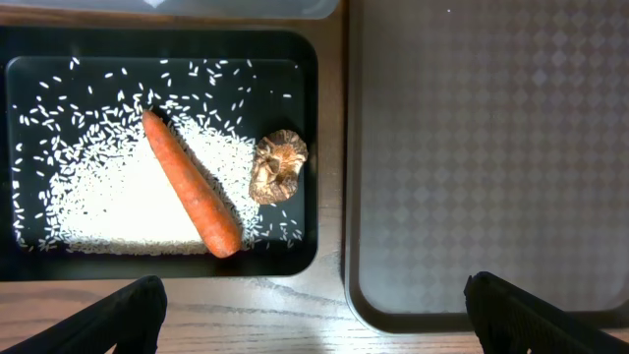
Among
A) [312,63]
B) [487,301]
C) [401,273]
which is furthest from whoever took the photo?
[401,273]

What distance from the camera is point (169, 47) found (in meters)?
0.26

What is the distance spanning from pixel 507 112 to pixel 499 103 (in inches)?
0.43

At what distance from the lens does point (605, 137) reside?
0.961 feet

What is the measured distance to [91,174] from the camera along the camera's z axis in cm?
27.3

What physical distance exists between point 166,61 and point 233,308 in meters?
0.22

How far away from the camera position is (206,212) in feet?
0.83

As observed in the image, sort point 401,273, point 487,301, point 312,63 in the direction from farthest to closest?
point 401,273 > point 312,63 > point 487,301

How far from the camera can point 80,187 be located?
273 mm

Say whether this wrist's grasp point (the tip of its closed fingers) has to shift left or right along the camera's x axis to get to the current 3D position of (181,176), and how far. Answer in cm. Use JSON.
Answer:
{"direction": "left", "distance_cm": 10.7}

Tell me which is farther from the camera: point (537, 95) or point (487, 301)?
point (537, 95)

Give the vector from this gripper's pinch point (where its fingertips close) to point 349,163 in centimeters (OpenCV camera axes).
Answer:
(2.9, -4.6, 18.7)

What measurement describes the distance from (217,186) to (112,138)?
99mm

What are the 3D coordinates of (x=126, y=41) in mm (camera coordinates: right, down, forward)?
(-153, -108, 253)

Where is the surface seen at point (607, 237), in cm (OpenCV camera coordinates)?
(27.5, 5.7, 29.9)

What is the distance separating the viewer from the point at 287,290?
28.9cm

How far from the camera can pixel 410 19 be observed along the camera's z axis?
0.913ft

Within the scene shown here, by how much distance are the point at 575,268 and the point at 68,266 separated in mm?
453

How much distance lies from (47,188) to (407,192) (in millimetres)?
314

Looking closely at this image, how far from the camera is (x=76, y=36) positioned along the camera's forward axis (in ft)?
0.81

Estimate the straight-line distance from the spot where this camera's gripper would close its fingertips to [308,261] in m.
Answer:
0.17

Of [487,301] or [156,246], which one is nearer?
[487,301]

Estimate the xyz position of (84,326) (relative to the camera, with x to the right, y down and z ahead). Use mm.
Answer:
(-47, 30, 64)

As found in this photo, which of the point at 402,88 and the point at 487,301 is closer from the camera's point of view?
the point at 487,301

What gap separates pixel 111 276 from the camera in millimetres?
252

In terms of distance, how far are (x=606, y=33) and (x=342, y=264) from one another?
1.044 ft

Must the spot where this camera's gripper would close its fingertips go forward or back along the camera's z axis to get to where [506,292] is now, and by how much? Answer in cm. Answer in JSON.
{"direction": "back", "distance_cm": 1.8}
